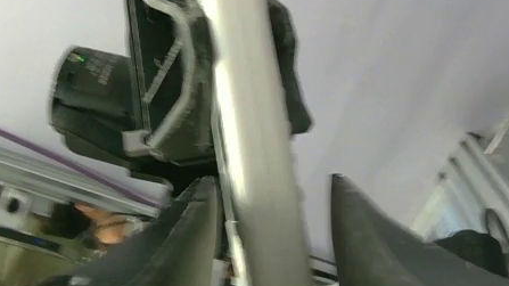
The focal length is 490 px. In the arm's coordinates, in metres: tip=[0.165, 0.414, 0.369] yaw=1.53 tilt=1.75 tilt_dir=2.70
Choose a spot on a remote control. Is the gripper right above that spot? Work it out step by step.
Remote control: at (247, 83)
Going straight down, the gripper lands: right of the image
Offset right in the image ≈ 0.030 m, ignoring height (the point only appears left of the landing spot because of the viewpoint)
Offset up in the image ≈ -0.008 m
Image right, in the arm's axes = (cos(yaw), sin(yaw)) = (cos(1.53), sin(1.53)) = (0.041, 0.999)
Image up, in the arm's axes = (-sin(yaw), cos(yaw)) = (-0.999, 0.041)
Move = offset right · image right + offset up · image up = 0.030 · (0.041, 0.999) + (-0.008) · (-0.999, 0.041) = (0.009, 0.030) m
Goal = tip + move = (0.165, 0.414) + (0.009, 0.030) = (0.174, 0.444) m
Distance to move = √(0.009² + 0.030²) = 0.031 m
Lined up (within 0.02 m)? 0.031 ≥ 0.02, so no
